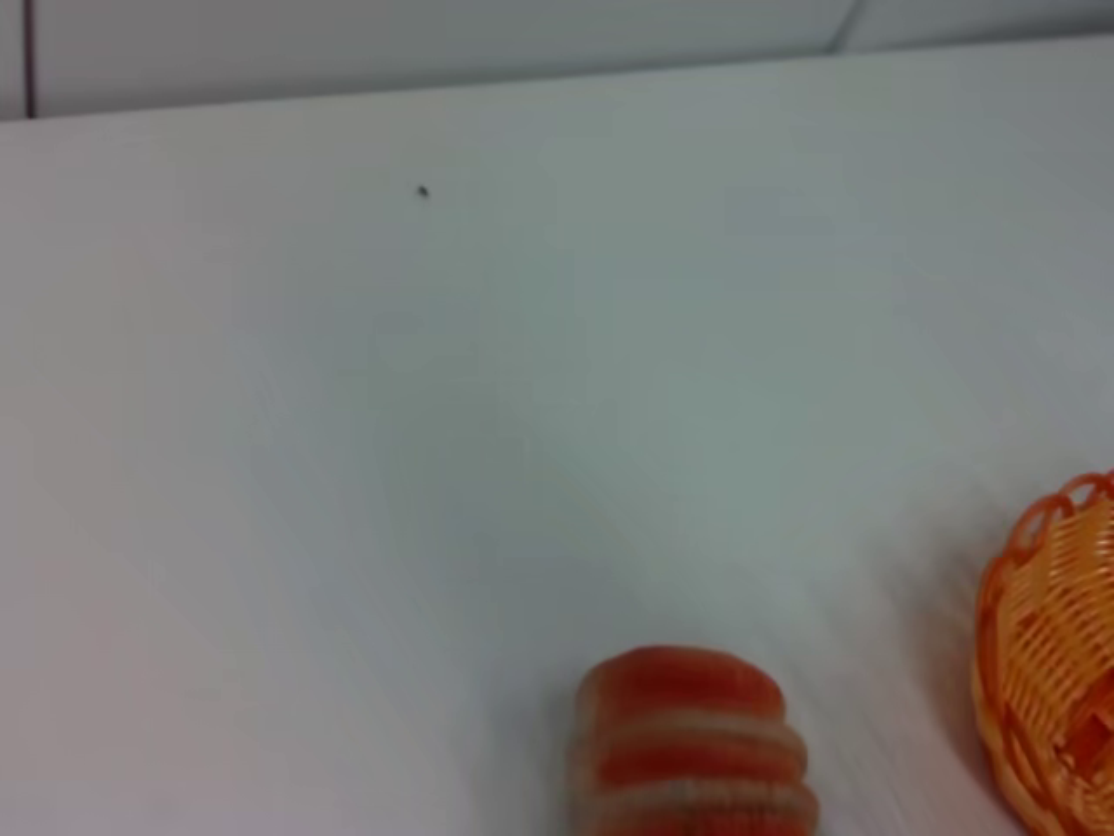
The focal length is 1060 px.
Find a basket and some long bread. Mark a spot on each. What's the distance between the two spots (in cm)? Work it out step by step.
Basket: pixel (1053, 645), depth ≈ 33.1 cm
Long bread: pixel (693, 746), depth ≈ 24.4 cm
Difference across the image ≈ 12.3 cm
Depth difference = 33.1 − 24.4 = 8.7 cm
Distance = √(difference across the image² + depth difference²) = √(12.3² + 8.7²) = 15.1 cm
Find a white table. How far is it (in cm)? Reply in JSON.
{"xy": [524, 438], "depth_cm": 33.8}
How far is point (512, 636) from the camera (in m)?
0.29
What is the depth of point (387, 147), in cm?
40.2
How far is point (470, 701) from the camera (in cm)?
27.8
